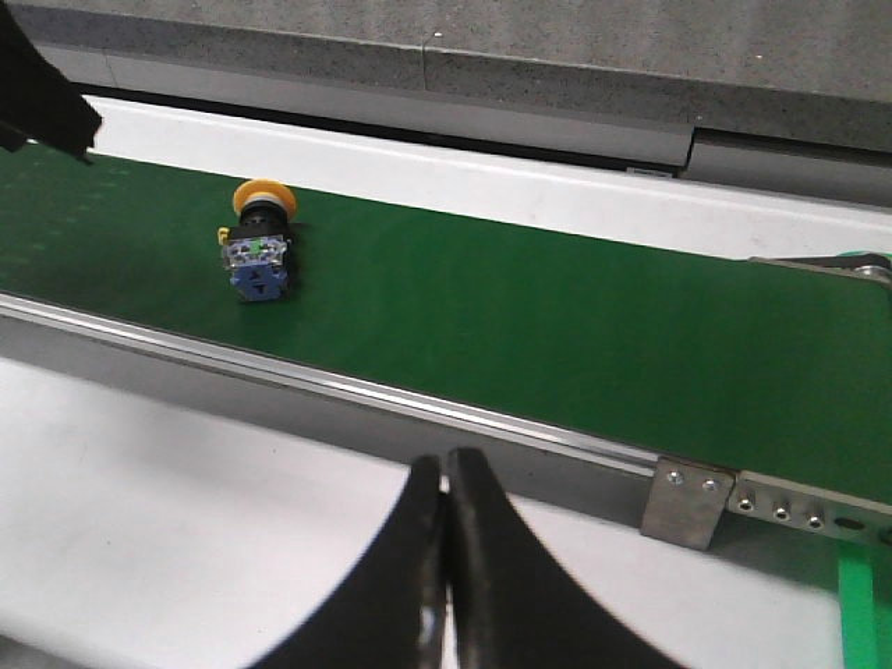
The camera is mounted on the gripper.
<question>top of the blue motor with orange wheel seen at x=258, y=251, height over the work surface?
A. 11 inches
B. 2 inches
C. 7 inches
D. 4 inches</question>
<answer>D. 4 inches</answer>
